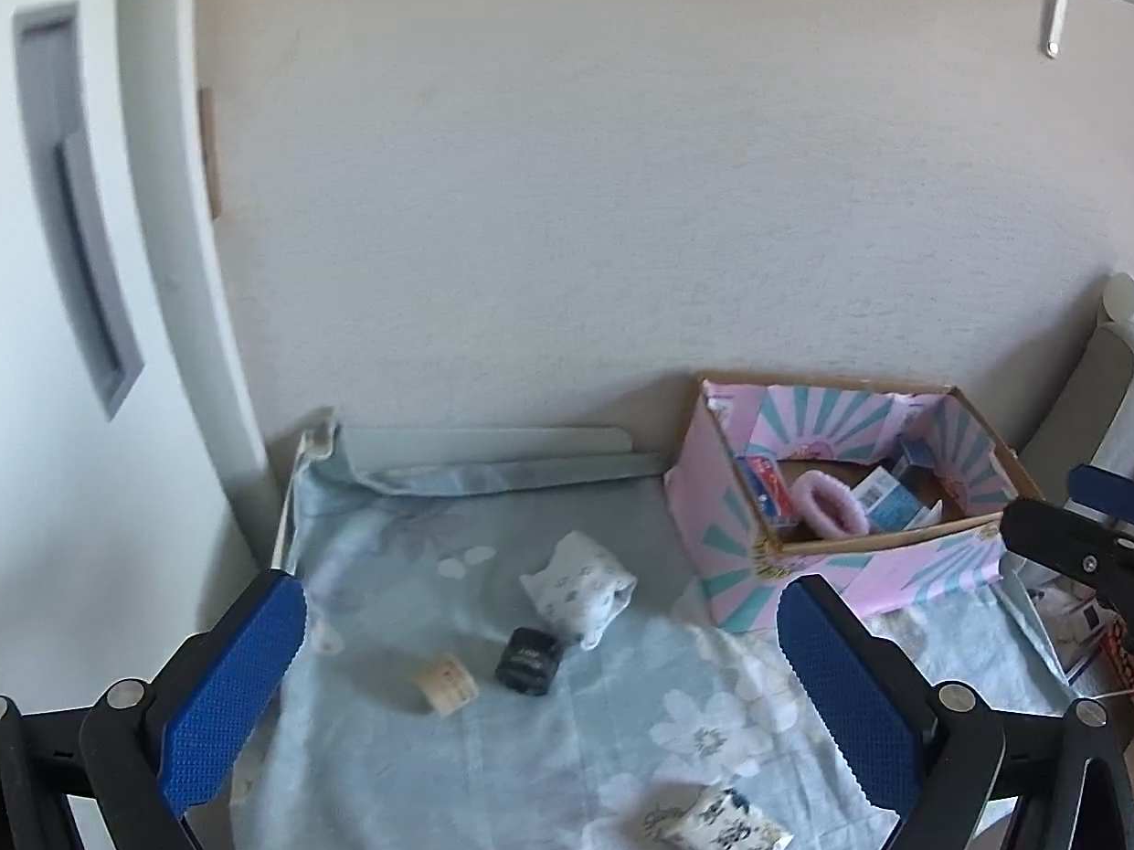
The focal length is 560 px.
Query: how wide would u say the small black box is
Result: I'd say 3.8 cm.
Query: how far is it the small black box located at (x=529, y=661) to the blue floral cloth located at (x=543, y=771)
Result: Just about 7.4 cm.
Query: Depth of the floral tissue pack from the viewer?
Result: Estimated at 26.9 cm.
Query: For the log: distance between the small beige block located at (x=445, y=684) and the floral tissue pack located at (x=722, y=841)?
Result: About 20.5 cm, straight-line.
